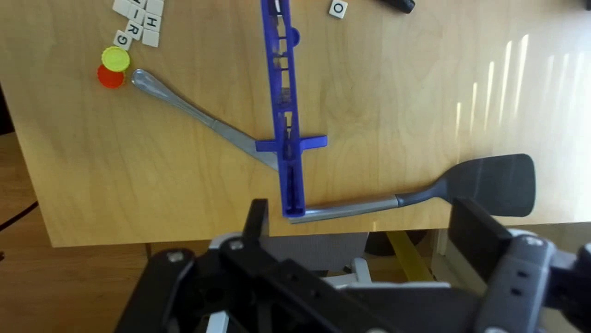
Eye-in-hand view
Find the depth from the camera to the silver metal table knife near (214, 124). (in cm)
Around 46.9 cm
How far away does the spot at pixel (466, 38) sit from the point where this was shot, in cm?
Around 44.7 cm
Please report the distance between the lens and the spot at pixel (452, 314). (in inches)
Around 3.4 in
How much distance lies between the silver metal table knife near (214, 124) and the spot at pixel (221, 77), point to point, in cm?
Around 6.4 cm
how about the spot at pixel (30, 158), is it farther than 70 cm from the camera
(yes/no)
No
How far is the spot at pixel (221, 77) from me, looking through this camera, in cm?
Around 45.5 cm
